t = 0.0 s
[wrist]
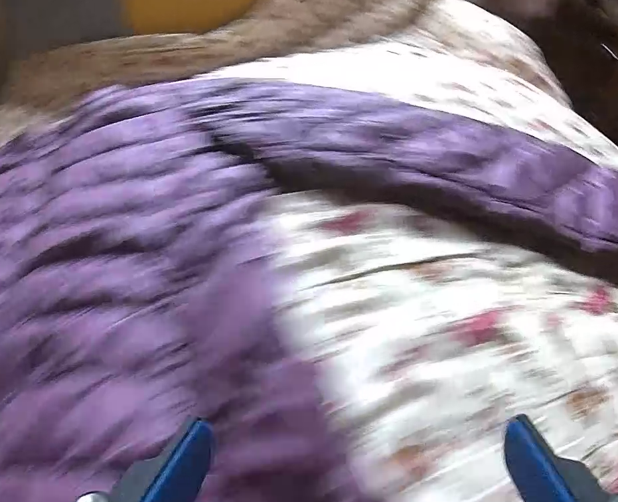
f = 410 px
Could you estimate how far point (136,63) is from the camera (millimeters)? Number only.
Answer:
902
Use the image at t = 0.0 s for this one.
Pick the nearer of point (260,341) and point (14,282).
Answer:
point (260,341)
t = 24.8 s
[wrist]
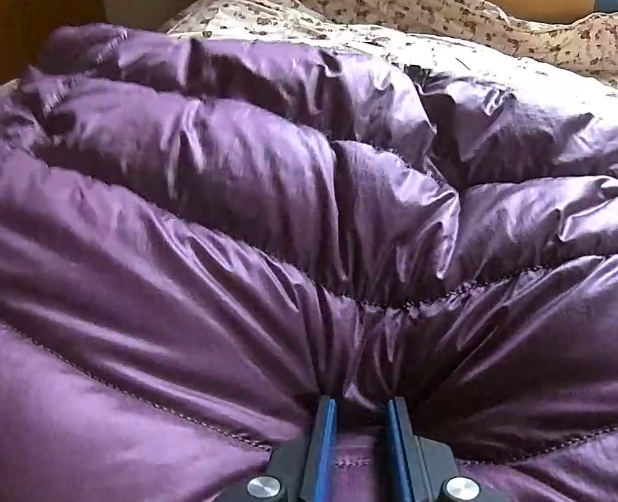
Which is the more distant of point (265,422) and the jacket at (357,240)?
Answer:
jacket at (357,240)
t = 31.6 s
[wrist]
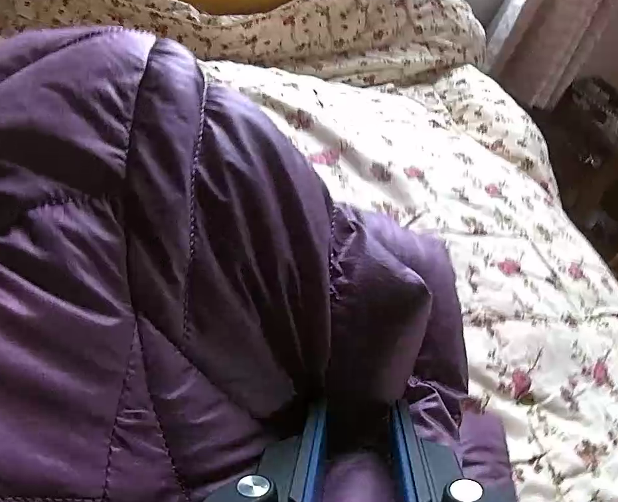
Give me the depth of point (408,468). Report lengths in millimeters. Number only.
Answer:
79
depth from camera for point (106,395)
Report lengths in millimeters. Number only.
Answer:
91
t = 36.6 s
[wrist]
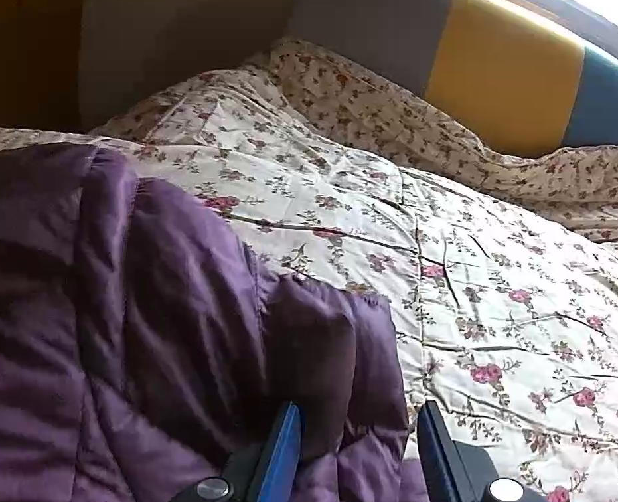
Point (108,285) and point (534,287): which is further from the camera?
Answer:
point (534,287)
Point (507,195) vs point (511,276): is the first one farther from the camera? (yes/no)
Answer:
yes
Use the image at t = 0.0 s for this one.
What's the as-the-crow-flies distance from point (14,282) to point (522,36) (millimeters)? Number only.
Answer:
964
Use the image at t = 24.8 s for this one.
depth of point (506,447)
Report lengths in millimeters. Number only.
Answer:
91
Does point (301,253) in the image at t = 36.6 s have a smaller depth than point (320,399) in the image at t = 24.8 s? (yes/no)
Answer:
no
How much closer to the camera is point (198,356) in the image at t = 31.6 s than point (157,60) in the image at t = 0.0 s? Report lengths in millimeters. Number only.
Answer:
804
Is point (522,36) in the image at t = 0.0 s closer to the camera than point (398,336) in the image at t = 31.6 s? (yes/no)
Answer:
no
